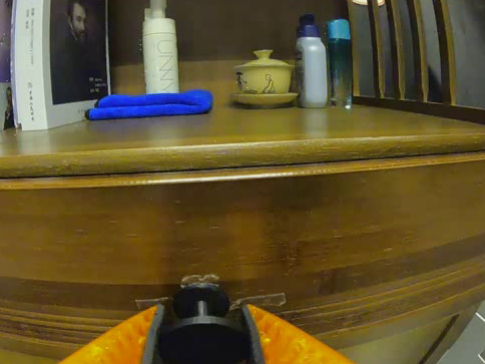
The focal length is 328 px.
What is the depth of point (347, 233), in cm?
14.9
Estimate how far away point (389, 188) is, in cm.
14.3
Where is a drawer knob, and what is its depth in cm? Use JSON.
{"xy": [201, 333], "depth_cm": 11.3}
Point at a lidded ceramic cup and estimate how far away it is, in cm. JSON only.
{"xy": [264, 74], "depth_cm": 38.2}
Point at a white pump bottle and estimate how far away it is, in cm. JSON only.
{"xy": [159, 42], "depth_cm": 38.1}
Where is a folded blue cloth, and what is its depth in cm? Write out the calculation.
Pixel: (150, 105)
Edges: (92, 108), (212, 101)
Span in the image = sqrt((212 - 92)^2 + (108 - 101)^2) = 120 px
Actual span ≈ 13.9 cm
Distance from the camera = focal length * actual span / span in the image = 328 * 13.9 / 120 = 38.0 cm
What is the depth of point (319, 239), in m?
0.15
